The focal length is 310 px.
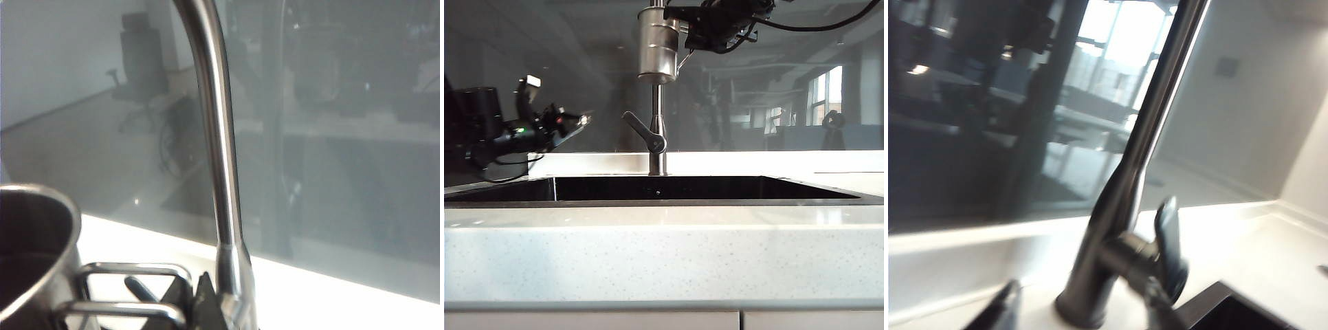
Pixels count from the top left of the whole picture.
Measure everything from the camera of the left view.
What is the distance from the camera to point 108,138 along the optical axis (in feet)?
1.288

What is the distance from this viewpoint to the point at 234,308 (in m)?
0.295

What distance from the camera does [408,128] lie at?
25.5 cm

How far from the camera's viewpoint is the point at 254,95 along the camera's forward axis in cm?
29.2

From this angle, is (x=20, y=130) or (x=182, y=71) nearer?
(x=182, y=71)

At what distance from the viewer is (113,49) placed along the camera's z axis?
1.070 feet

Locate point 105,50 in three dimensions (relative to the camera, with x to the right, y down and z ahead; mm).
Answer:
(-125, -119, 331)

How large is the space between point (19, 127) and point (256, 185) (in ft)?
1.158

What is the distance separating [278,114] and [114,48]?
0.183 m

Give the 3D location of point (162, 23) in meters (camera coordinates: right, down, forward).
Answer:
(-0.057, -0.130, 0.292)

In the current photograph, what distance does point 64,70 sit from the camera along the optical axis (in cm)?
36.5

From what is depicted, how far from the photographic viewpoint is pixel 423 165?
0.265 m

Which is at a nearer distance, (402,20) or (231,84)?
(402,20)

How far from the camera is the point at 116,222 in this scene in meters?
0.477

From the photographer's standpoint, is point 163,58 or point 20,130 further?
point 20,130

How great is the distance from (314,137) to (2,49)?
390 millimetres

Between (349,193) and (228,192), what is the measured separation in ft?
0.398
